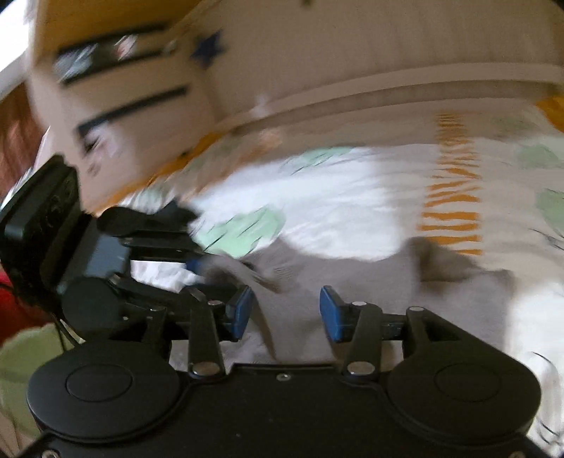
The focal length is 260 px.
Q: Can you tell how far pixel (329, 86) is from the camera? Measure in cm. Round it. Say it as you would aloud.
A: one hundred two centimetres
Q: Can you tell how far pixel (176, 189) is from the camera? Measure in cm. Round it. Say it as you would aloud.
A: one hundred two centimetres
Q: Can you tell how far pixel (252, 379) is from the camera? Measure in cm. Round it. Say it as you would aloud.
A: five centimetres
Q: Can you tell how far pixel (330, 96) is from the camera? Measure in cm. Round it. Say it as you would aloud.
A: one hundred five centimetres
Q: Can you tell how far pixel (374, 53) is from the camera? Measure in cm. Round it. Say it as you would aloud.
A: eighty-six centimetres
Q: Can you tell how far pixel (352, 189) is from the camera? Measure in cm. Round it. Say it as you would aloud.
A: fifty-six centimetres
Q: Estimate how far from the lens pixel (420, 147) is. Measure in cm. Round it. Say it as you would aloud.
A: sixty-two centimetres
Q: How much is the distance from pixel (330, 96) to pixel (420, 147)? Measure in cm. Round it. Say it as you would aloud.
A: sixty centimetres
